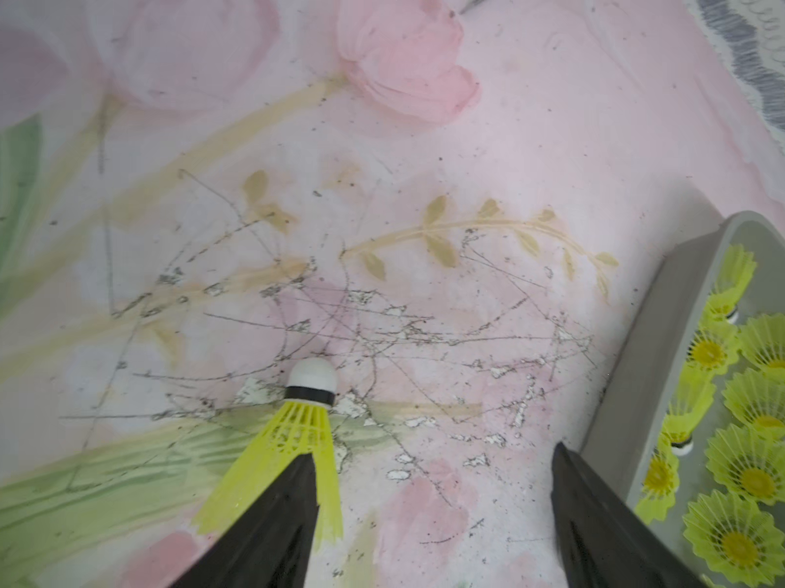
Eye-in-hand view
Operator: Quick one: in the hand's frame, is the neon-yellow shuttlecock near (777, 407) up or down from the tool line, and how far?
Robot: Down by 157mm.
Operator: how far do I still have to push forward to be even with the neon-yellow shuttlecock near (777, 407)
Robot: 175mm.
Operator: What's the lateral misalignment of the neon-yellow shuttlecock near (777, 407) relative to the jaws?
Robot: Right by 336mm.
